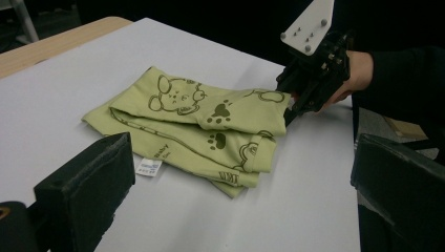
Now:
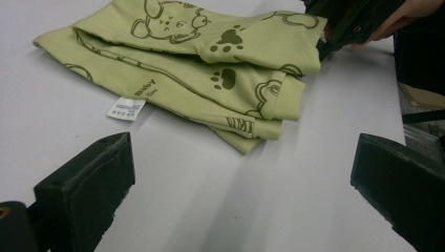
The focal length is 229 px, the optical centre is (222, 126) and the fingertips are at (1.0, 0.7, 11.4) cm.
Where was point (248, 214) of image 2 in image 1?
[235, 243]
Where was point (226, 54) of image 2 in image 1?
[218, 124]
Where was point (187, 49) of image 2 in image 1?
[190, 120]
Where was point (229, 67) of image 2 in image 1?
[221, 132]
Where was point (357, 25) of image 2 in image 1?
[311, 100]
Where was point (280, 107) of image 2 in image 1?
[257, 163]
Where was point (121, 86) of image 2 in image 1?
[144, 150]
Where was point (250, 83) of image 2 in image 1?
[236, 145]
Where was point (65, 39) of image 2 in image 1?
[102, 115]
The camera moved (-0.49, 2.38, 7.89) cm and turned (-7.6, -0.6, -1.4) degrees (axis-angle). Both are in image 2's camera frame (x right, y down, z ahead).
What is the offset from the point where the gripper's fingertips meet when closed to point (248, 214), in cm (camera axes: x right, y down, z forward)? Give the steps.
In image 1: (235, 243)
Lens distortion: small
Corrected for the turn = (235, 243) rotated by (7.6, 0.6, 1.4) degrees = (234, 207)
Shift in x = 234 - 248 = -14 px
Pixels from centre = 234 - 222 = 12 px
Depth = (focal length * move right - pixels from centre * move ahead) / shift = (229 * (-0.49) - 12 * 7.89) / (-14) = (-112.21 - 94.68) / (-14) = -206.89 / (-14) = 14.8 cm
Right of the camera = (x - centre x) * depth / focal length = (248 - 222) * 14.8 / 229 = 1.7 cm
Down from the camera = (y - centre y) * depth / focal length = (214 - 126) * 14.8 / 229 = 5.7 cm
Offset = (right, down, depth) - fingertips = (1.7, 5.7, 14.8) - (1.0, 0.7, 11.4) = (0.7, 5.0, 3.4) cm
Is that point where the fingertips would close? no
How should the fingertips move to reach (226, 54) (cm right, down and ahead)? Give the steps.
In image 1: (218, 124)
Lens distortion: small
Corrected for the turn = (218, 124) rotated by (7.6, 0.6, 1.4) degrees = (221, 93)
Shift in y = 93 - 54 = 39 px
Pixels from centre = 93 - 126 = -33 px
Depth = (focal length * move down - pixels from centre * move ahead) / shift = (229 * 2.38 - (-33) * 7.89) / 39 = (545.02 - (-260.37)) / 39 = 805.39 / 39 = 20.7 cm
Right of the camera = (x - centre x) * depth / focal length = (226 - 222) * 20.7 / 229 = 0.4 cm
Down from the camera = (y - centre y) * depth / focal length = (54 - 126) * 20.7 / 229 = -6.5 cm
Offset = (right, down, depth) - fingertips = (0.4, -6.5, 20.7) - (1.0, 0.7, 11.4) = (-0.6, -7.2, 9.3) cm
Is that point where the fingertips would close? no
